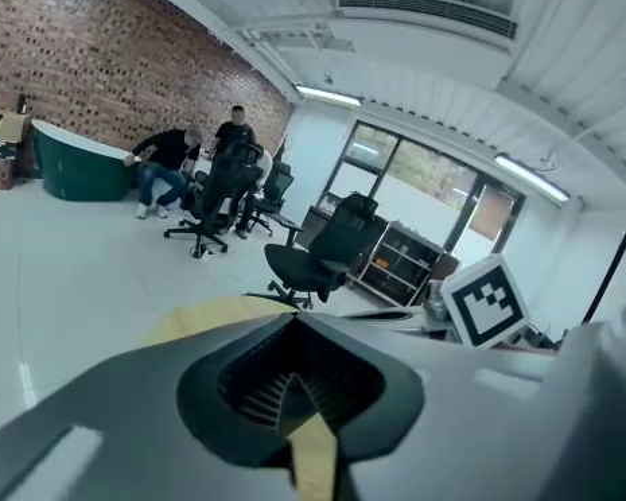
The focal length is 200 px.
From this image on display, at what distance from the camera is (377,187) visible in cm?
385.7

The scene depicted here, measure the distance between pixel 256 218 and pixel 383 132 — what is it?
3.06 metres

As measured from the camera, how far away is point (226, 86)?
248.2 centimetres

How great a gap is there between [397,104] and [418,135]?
722 mm

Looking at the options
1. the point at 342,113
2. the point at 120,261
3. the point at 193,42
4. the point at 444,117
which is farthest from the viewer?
the point at 342,113

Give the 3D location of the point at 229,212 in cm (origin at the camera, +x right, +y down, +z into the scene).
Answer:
(-84.7, -37.7, 193.1)

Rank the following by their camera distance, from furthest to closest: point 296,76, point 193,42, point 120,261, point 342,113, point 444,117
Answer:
1. point 342,113
2. point 296,76
3. point 444,117
4. point 193,42
5. point 120,261

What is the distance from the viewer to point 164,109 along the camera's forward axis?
1953 mm

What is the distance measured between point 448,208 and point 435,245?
1.55 m

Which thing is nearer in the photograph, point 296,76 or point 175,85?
point 175,85

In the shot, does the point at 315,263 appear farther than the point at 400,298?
No

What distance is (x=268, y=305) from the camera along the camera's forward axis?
2.182 feet

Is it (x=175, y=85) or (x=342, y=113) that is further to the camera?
(x=342, y=113)

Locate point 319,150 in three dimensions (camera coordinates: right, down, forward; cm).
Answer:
(16.3, -216.0, 403.8)

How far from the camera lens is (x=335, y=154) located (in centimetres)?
394.1

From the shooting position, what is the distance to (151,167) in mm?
1704

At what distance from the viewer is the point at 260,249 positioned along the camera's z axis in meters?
2.72

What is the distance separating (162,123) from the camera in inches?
80.32

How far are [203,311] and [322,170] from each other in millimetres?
4087

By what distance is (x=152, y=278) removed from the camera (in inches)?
52.04

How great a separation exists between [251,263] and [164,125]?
7.561ft

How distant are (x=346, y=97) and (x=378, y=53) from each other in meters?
1.21

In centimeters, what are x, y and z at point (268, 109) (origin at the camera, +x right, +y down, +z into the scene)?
(-89.8, -286.3, 347.7)
